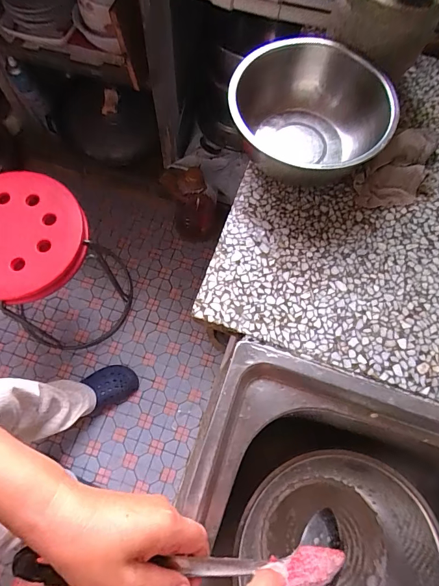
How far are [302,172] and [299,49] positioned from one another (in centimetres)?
17.0

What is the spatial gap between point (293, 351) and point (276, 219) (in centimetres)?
16.2

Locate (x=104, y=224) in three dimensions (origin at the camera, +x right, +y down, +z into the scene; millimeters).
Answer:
(-408, -244, 1287)

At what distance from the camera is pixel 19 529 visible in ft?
0.791

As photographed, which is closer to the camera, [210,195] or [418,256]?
[418,256]

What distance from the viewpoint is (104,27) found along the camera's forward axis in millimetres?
934

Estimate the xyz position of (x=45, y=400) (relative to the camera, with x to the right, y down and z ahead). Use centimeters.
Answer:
(-41.7, 25.7, 86.4)

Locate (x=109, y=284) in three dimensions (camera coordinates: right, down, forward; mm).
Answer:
(-374, -28, 1229)

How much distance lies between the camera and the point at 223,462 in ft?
1.180

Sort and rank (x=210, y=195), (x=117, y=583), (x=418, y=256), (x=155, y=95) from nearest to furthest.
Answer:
(x=117, y=583) → (x=418, y=256) → (x=155, y=95) → (x=210, y=195)

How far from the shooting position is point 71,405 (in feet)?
3.279

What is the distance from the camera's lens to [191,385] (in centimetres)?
113.9

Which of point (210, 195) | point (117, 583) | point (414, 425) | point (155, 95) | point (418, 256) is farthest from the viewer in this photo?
point (210, 195)

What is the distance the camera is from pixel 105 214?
1306 mm

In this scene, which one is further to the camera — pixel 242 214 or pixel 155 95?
pixel 155 95

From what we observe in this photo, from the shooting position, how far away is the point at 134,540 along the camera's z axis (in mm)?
259

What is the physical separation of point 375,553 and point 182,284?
0.918 meters

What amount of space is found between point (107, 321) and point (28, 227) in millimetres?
472

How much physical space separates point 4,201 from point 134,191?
1.774 feet

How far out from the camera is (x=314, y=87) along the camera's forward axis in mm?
460

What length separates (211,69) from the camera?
0.991 meters

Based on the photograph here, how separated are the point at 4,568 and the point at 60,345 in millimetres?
607

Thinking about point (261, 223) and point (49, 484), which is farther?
point (261, 223)
